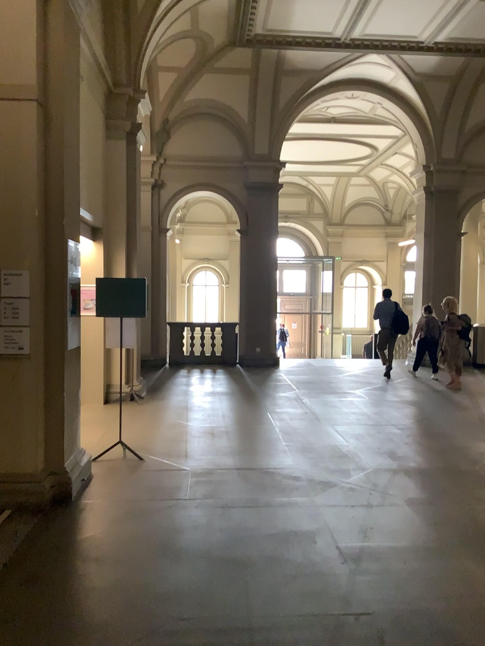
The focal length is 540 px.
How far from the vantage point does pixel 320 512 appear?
160 inches

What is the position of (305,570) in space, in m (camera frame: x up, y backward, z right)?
(-1.53, -3.21, 0.38)

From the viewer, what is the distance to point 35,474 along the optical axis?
4250mm

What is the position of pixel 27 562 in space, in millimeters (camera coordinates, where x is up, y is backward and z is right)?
(-1484, -3225, -1284)

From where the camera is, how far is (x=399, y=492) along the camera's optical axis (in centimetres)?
444

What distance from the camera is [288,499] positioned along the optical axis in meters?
4.29

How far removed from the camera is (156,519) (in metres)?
3.87

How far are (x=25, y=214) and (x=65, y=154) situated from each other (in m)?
0.61

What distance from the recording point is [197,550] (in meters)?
3.43

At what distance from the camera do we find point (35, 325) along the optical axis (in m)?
4.18

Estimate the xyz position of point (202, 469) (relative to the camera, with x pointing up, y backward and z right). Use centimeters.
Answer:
(-141, -492, -36)

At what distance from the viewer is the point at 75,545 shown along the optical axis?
347cm

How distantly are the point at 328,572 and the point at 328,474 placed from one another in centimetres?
166

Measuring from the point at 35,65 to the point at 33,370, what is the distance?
7.68ft

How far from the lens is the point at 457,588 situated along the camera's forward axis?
3.04 m

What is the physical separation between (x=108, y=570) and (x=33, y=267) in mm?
2267
